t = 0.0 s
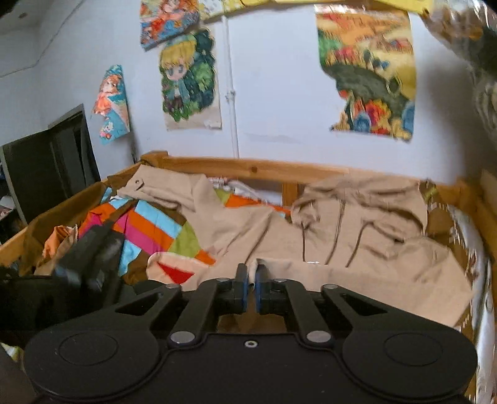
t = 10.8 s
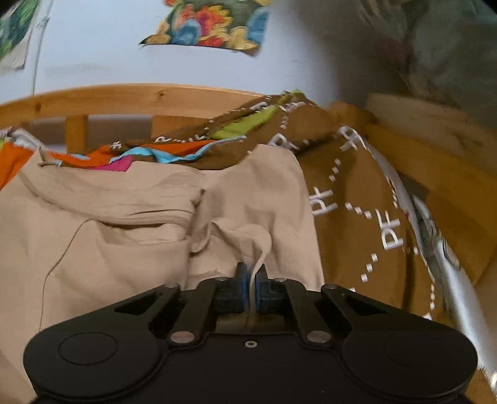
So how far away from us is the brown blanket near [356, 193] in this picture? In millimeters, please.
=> Along the camera's viewing axis, the brown blanket near [356, 193] is 184 mm out.
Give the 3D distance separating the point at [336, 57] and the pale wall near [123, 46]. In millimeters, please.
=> A string stretched from the point at [336, 57] to the pale wall near [123, 46] would measure 430 mm.
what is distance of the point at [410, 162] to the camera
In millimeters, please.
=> Measured from the camera, the point at [410, 162] is 261 mm away.
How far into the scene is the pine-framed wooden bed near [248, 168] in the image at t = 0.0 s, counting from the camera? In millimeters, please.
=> From where the picture was taken, the pine-framed wooden bed near [248, 168] in the image at t = 0.0 s is about 681 mm away.
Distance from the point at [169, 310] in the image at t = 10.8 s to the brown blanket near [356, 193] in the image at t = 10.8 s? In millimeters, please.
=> The brown blanket near [356, 193] in the image at t = 10.8 s and the point at [169, 310] in the image at t = 10.8 s are 170 mm apart.
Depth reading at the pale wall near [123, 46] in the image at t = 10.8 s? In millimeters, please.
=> The pale wall near [123, 46] in the image at t = 10.8 s lies at roughly 312 mm from the camera.
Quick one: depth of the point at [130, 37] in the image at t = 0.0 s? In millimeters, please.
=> The distance from the camera to the point at [130, 37] in the image at t = 0.0 s is 657 mm.
